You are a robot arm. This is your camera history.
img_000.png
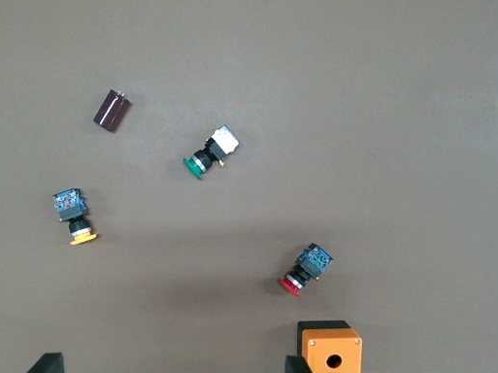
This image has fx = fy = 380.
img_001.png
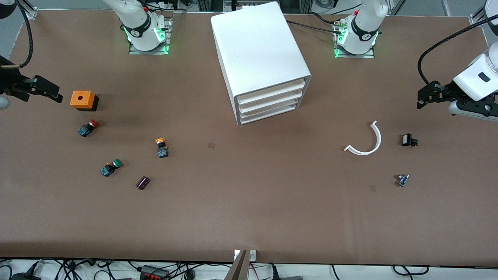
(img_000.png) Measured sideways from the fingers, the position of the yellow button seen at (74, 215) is 16.7 cm to the left.
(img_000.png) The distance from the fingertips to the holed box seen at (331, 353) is 43.5 cm.
